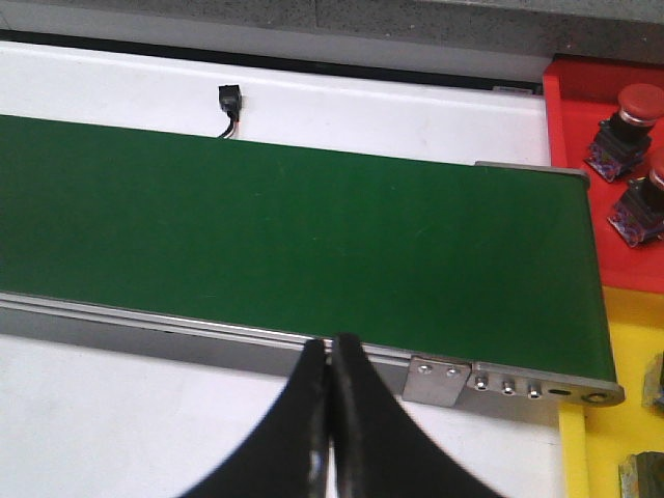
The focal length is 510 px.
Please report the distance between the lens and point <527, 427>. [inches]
approx. 12.7 in
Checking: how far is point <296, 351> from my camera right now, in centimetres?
approx. 30.1 cm
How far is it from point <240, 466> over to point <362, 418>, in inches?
approx. 0.8 in
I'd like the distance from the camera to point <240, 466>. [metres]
approx. 0.067 m
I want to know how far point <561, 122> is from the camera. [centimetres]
approx. 43.8 cm
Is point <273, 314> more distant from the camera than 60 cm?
no
